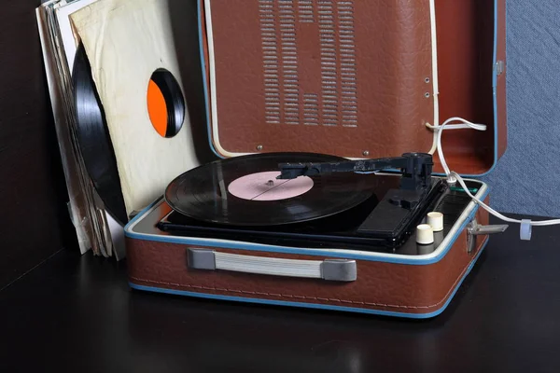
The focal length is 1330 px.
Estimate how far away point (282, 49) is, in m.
1.671
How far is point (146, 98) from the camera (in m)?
1.676
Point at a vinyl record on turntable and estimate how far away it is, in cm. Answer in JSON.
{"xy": [264, 192], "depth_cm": 153.8}
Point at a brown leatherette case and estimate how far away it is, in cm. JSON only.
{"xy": [308, 291], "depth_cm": 145.1}
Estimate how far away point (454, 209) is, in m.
1.532
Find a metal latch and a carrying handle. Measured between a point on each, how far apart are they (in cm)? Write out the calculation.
Metal latch: pixel (480, 232), depth: about 152.4 cm
Carrying handle: pixel (273, 265), depth: about 144.6 cm
Gap across the image: about 24.0 cm
Depth gap = 152.4 - 144.6 = 7.8 cm
Straight-line distance = sqrt(gap across the image^2 + depth gap^2) = sqrt(24.0^2 + 7.8^2) = 25.2 cm
